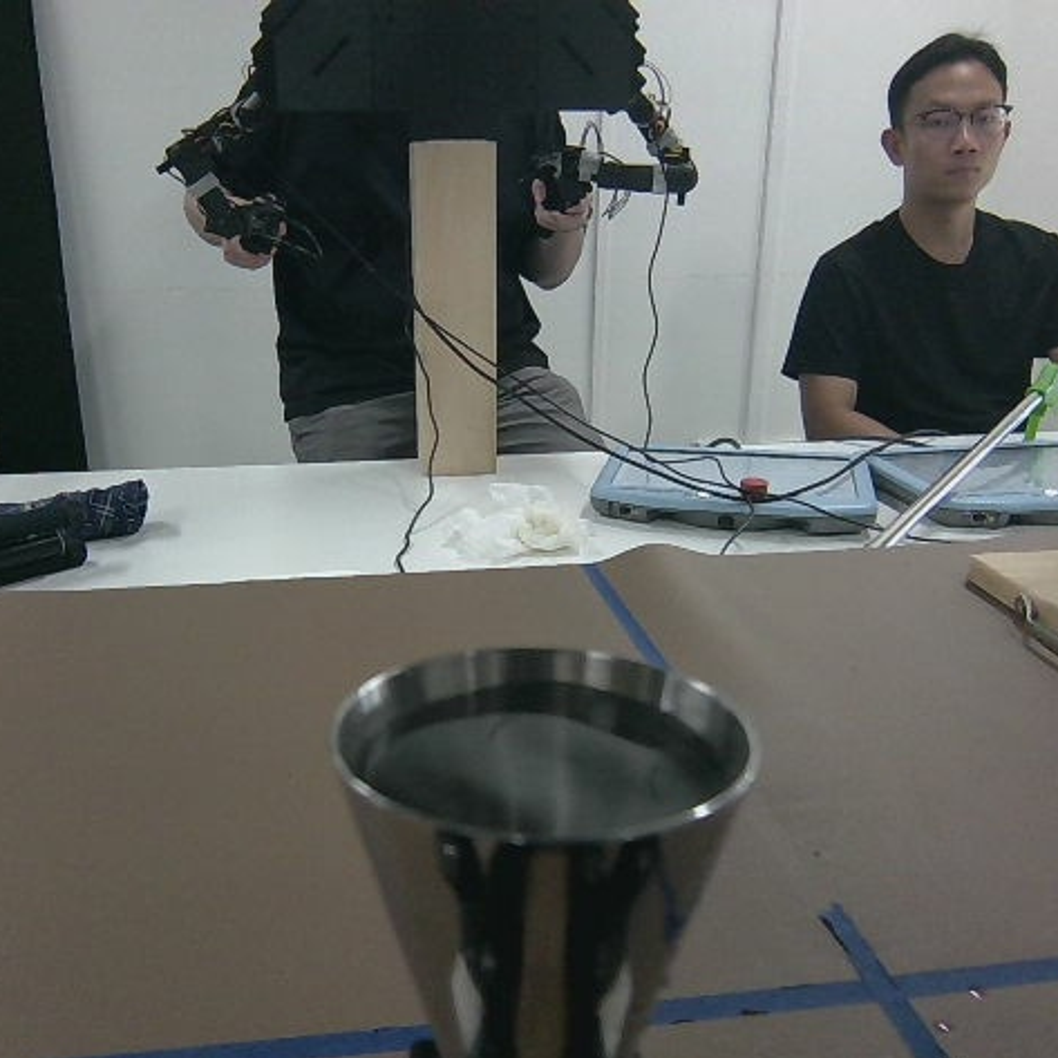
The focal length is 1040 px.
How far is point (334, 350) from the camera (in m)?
1.54
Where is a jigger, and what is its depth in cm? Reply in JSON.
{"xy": [571, 772], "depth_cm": 18.6}
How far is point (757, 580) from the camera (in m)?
0.68
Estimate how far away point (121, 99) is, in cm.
225.1
